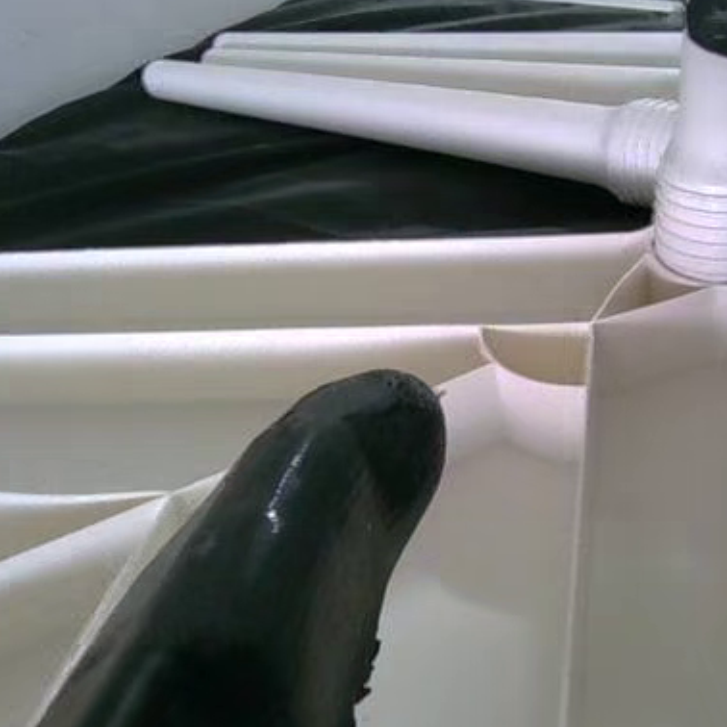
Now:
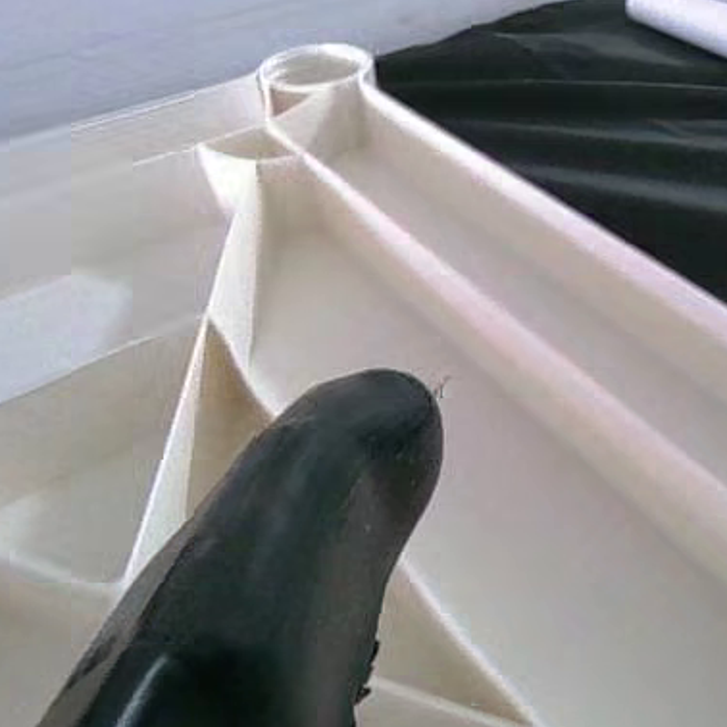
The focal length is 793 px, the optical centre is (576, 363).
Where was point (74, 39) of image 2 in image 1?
out of view
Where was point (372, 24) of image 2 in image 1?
out of view
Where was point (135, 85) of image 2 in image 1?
out of view
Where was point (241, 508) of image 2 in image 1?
on the gripper
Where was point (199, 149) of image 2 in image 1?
out of view
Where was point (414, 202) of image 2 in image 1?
out of view
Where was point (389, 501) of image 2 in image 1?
on the gripper
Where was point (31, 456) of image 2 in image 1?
out of view
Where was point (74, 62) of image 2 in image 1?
out of view
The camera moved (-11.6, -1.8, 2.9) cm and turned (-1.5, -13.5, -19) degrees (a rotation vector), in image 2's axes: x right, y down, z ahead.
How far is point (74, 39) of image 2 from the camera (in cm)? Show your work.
Match in image 1: out of view, so can't triangulate
Depth ≈ 37.7 cm
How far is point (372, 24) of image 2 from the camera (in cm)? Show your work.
Match in image 1: out of view, so can't triangulate
Depth ≈ 48.4 cm
